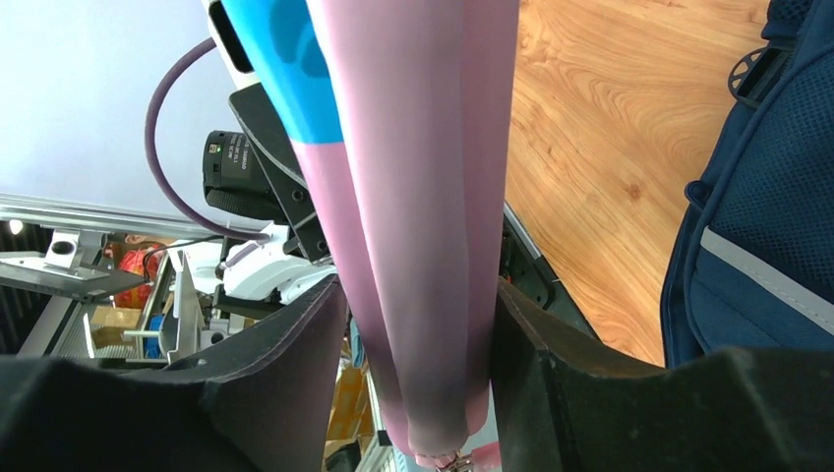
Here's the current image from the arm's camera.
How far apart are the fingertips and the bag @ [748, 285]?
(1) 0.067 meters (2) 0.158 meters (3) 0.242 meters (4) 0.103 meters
2
